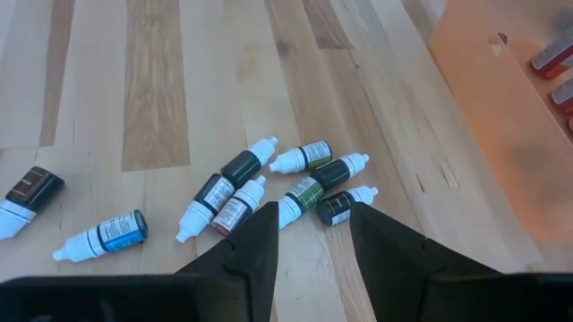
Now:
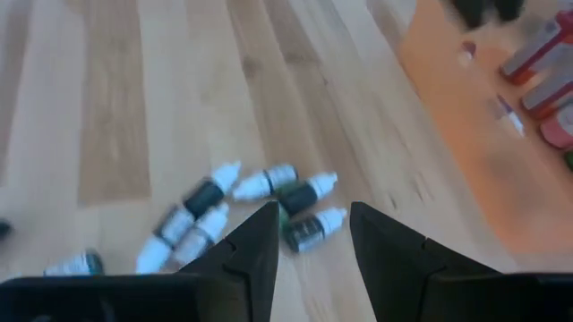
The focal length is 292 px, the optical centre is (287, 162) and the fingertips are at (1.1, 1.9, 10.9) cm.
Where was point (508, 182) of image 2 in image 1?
[537, 173]
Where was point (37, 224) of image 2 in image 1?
[86, 184]
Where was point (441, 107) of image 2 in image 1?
[470, 98]
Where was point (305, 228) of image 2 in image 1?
[339, 202]
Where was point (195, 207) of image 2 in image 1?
[234, 176]
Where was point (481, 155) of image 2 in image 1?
[507, 146]
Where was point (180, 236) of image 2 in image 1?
[221, 202]
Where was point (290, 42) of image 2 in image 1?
[323, 27]
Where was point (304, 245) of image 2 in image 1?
[338, 218]
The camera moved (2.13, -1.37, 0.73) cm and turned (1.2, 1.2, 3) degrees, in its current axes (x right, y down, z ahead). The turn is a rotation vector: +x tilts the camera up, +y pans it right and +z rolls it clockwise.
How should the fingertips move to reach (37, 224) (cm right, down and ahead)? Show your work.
Match in image 1: (86, 184)
Lens distortion: small
Without the rotation = (86, 184) rotated by (-1.2, -1.2, -3) degrees = (78, 201)
Parallax in x = 78 − 37 = 41 px
Pixels from centre = 78 − 287 = -209 px
Depth = (focal length × move right − pixels from centre × move ahead) / parallax = (292 × 2.13 − (-209) × 0.73) / 41 = (621.96 − (-152.57)) / 41 = 774.53 / 41 = 18.9 cm
Right of the camera ≈ -16.4 cm
Down from the camera ≈ 4.1 cm
From the fingertips = (right, down, depth) − fingertips = (-16.4, 4.1, 18.9) − (1.1, 1.9, 10.9) = (-17.5, 2.2, 8.0) cm
Is that point where the fingertips would close? no
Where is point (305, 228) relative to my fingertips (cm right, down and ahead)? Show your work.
Match in image 1: (339, 202)
Lens distortion: small
Without the rotation = (339, 202) rotated by (-1.2, -1.2, -3) degrees = (335, 205)
Parallax in x = 335 − 305 = 30 px
Pixels from centre = 335 − 287 = 48 px
Depth = (focal length × move right − pixels from centre × move ahead) / parallax = (292 × 2.13 − 48 × 0.73) / 30 = (621.96 − 35.04) / 30 = 586.92 / 30 = 19.6 cm
Right of the camera = (x − centre x) × depth / focal length = (305 − 287) × 19.6 / 292 = 1.2 cm
Down from the camera = (y − centre y) × depth / focal length = (228 − 162) × 19.6 / 292 = 4.4 cm
From the fingertips = (right, down, depth) − fingertips = (1.2, 4.4, 19.6) − (1.1, 1.9, 10.9) = (0.1, 2.5, 8.7) cm
Is that point where the fingertips would close? no
